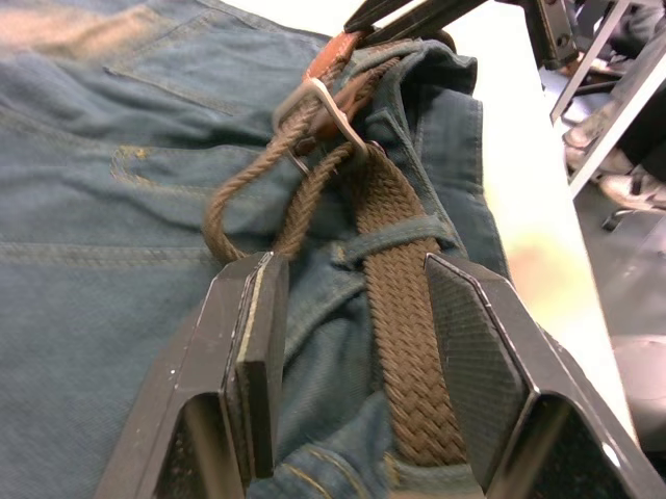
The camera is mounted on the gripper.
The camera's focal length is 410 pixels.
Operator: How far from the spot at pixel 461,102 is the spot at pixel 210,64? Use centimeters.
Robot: 21.0
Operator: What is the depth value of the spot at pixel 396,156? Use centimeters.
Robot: 21.1
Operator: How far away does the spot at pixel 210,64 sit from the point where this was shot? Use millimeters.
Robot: 338
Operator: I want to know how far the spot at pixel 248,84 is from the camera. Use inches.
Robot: 12.6
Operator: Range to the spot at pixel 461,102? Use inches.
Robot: 9.9
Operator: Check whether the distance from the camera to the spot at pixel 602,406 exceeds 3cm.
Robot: yes
